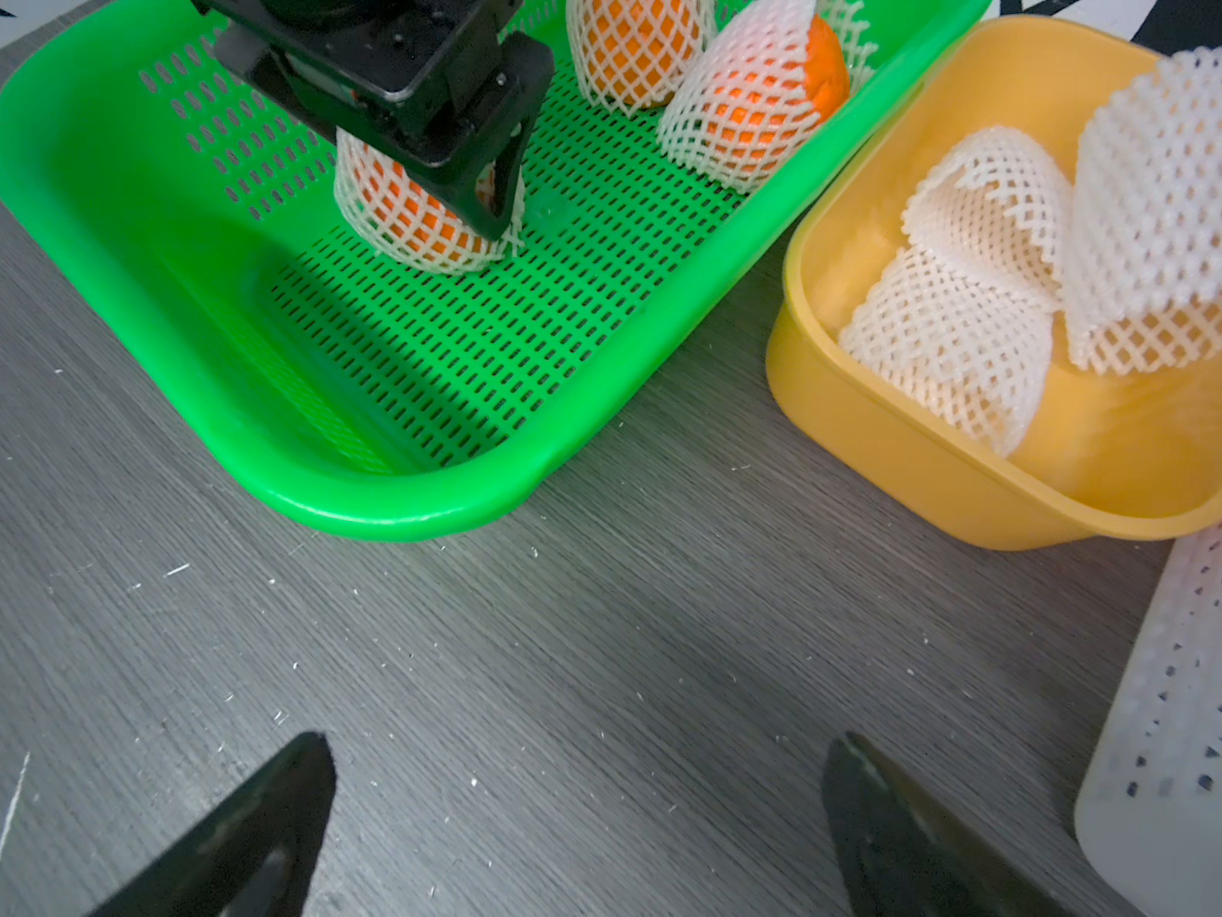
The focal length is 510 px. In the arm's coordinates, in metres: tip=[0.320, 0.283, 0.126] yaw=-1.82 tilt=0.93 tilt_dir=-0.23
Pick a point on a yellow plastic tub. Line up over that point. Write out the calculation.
Yellow plastic tub: pixel (1135, 460)
Where the gripper would land: (596, 748)
Offset right in the image ≈ 0.216 m
Offset up in the image ≈ 0.097 m
Image right, in the arm's axes = (cos(yaw), sin(yaw)) = (cos(-1.82), sin(-1.82)) = (-0.247, -0.969)
Image up, in the arm's axes = (-sin(yaw), cos(yaw)) = (0.969, -0.247)
Move = offset right * image right + offset up * image up = 0.216 * (-0.247, -0.969) + 0.097 * (0.969, -0.247) = (0.041, -0.233) m
New position = tip + move = (0.320, 0.283) + (0.041, -0.233) = (0.361, 0.050) m
Distance to move = sqrt(0.041^2 + (-0.233)^2) = 0.237 m
Lined up to begin with (within 0.02 m)? 0.237 >= 0.02, so no
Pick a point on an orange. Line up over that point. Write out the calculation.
Orange: pixel (641, 40)
Where the gripper would land: (596, 748)
Offset right in the image ≈ 0.025 m
Offset up in the image ≈ 0.315 m
Image right, in the arm's axes = (cos(yaw), sin(yaw)) = (cos(-1.82), sin(-1.82)) = (-0.247, -0.969)
Image up, in the arm's axes = (-sin(yaw), cos(yaw)) = (0.969, -0.247)
Move = offset right * image right + offset up * image up = 0.025 * (-0.247, -0.969) + 0.315 * (0.969, -0.247) = (0.299, -0.102) m
New position = tip + move = (0.320, 0.283) + (0.299, -0.102) = (0.619, 0.181) m
Distance to move = sqrt(0.299^2 + (-0.102)^2) = 0.316 m
Lined up to begin with (within 0.02 m)? 0.316 >= 0.02, so no
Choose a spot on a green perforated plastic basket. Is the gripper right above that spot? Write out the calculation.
Green perforated plastic basket: pixel (392, 396)
Where the gripper would land: (596, 748)
Offset right in the image ≈ -0.098 m
Offset up in the image ≈ 0.141 m
Image right, in the arm's axes = (cos(yaw), sin(yaw)) = (cos(-1.82), sin(-1.82)) = (-0.247, -0.969)
Image up, in the arm's axes = (-sin(yaw), cos(yaw)) = (0.969, -0.247)
Move = offset right * image right + offset up * image up = -0.098 * (-0.247, -0.969) + 0.141 * (0.969, -0.247) = (0.161, 0.060) m
New position = tip + move = (0.320, 0.283) + (0.161, 0.060) = (0.481, 0.343) m
Distance to move = sqrt(0.161^2 + 0.060^2) = 0.172 m
Lined up (within 0.02 m)? 0.172 >= 0.02, so no
